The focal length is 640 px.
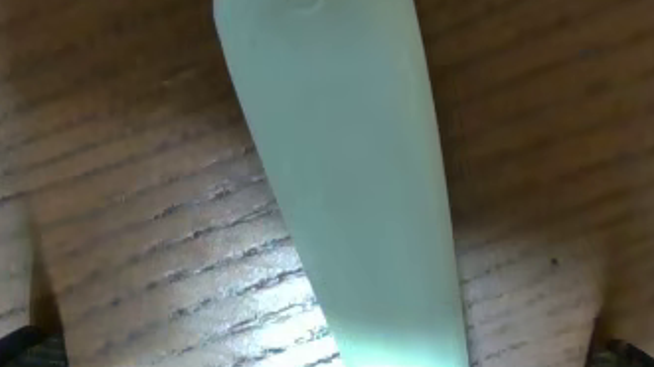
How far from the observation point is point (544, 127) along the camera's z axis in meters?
0.08

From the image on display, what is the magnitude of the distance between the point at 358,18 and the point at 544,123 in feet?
0.09

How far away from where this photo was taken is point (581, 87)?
7.8 cm

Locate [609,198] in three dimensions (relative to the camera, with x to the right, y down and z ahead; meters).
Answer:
(0.037, 0.002, 0.084)

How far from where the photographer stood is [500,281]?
9.0 centimetres

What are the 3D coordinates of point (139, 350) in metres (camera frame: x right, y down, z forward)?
(-0.027, 0.024, 0.095)

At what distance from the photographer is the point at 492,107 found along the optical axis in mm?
79

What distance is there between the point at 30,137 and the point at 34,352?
2.9 cm

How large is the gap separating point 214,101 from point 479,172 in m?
0.04

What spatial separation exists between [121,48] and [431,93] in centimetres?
3.8

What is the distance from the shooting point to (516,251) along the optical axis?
88mm

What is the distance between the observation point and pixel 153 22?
0.246 feet

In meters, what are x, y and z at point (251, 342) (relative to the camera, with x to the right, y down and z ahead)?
(-0.011, 0.023, 0.094)

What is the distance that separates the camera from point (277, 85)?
74 mm

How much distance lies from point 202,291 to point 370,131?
3.4 cm

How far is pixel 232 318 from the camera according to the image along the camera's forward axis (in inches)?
3.64

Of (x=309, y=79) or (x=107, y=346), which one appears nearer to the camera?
(x=309, y=79)

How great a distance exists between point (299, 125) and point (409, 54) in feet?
0.05

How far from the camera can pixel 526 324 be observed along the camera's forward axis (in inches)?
3.65
